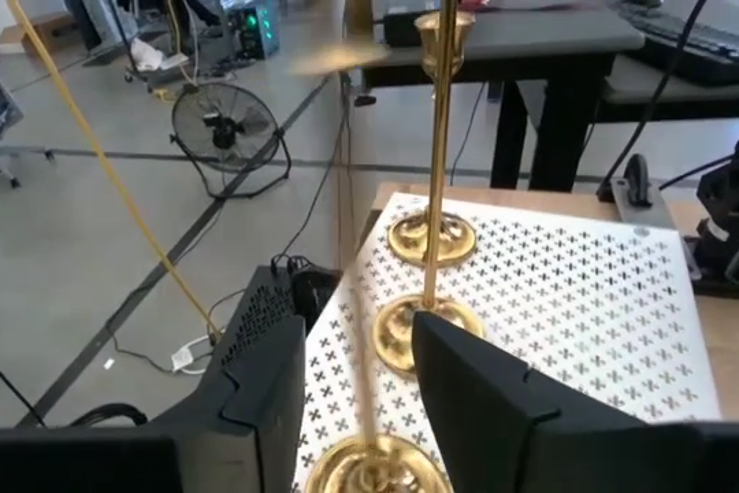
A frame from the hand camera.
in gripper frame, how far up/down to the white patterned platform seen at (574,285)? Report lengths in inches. 2.5 inches down.
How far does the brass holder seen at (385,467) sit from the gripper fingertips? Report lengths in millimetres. Approximately 121 millimetres.
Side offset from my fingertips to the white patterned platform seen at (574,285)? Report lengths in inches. 6.2 inches right.
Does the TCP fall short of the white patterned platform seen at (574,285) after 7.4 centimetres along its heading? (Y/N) Y.
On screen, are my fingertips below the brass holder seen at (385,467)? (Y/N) N.
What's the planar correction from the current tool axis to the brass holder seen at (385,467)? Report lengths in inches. 0.9 inches right, 4.1 inches down.
